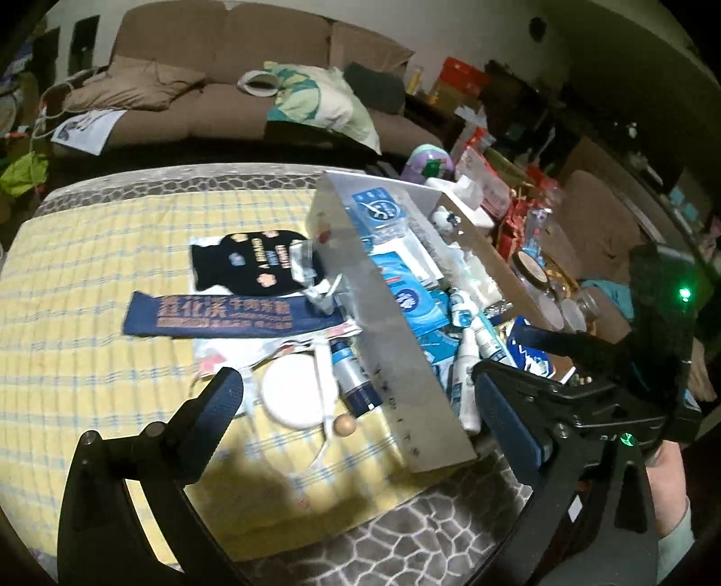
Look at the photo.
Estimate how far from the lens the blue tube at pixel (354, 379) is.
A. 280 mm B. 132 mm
A
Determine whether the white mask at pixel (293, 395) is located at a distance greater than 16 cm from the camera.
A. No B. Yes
B
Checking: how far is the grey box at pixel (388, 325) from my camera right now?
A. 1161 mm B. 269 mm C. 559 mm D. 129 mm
B
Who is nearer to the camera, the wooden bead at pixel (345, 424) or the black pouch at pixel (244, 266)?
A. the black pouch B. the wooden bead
B
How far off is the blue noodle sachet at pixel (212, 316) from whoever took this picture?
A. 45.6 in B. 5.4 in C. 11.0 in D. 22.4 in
C
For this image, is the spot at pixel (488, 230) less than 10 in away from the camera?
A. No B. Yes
A
